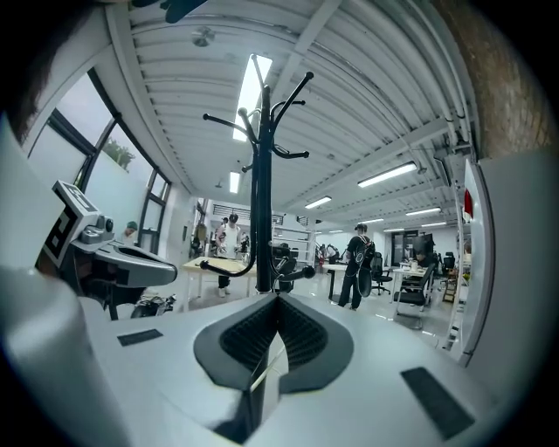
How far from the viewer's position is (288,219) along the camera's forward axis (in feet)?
14.28

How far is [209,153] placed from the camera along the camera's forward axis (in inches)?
92.61

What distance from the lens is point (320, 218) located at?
438.2 centimetres

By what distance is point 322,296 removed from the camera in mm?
2651

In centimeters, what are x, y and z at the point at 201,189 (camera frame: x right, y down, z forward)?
(-268.5, -115.1, 396.6)

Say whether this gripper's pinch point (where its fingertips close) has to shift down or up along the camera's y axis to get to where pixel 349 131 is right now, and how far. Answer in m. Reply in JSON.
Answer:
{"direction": "up", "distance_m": 1.511}

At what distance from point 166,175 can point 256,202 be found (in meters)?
4.00

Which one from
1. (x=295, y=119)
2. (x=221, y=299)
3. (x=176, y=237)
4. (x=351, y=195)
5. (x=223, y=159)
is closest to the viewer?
(x=295, y=119)

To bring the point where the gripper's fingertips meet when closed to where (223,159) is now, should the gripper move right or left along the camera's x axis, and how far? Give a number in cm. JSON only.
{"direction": "left", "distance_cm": 124.8}

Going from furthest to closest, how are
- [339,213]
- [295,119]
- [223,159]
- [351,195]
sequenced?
[339,213]
[351,195]
[223,159]
[295,119]

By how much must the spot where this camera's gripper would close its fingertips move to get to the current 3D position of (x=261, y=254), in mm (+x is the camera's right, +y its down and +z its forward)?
(-36, 14, 177)

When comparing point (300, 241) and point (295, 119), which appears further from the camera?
point (300, 241)

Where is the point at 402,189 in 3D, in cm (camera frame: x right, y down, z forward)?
(334.6, -94.7, 282.8)

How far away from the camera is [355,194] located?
3528 millimetres

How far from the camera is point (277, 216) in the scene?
4307mm

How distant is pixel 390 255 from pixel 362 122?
502.7 centimetres

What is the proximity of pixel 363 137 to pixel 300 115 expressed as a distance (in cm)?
109.9

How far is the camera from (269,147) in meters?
0.33

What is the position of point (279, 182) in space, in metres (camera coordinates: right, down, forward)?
(-0.034, -1.105, 3.441)

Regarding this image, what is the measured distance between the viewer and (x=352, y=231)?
14.488 feet

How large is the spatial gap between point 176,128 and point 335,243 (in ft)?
17.07

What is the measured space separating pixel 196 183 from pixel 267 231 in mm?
4386

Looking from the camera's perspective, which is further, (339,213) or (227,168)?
(339,213)

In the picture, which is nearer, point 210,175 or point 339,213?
point 210,175

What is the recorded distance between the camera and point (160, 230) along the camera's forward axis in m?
2.70

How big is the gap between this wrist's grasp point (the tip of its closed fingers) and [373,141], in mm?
2702

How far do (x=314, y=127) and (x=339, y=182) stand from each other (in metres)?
1.45
